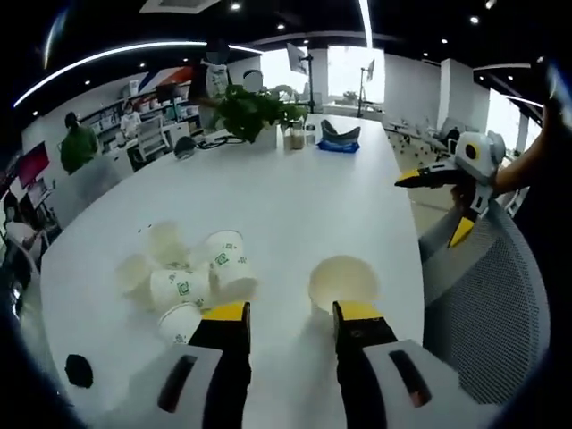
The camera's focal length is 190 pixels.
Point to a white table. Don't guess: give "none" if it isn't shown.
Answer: (294, 192)
